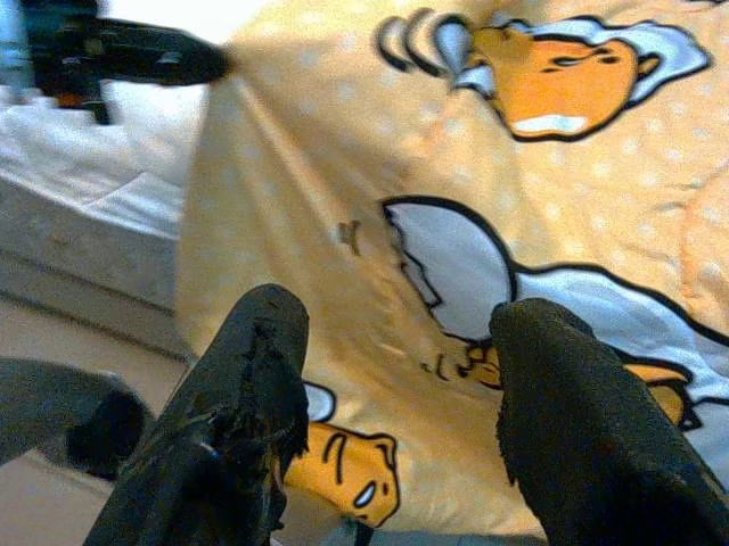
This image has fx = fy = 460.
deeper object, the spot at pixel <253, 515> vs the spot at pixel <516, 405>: The spot at pixel <516, 405>
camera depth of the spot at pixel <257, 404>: 7 cm
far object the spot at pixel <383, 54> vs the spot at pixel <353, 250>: The spot at pixel <353, 250>
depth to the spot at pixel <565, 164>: 30 cm
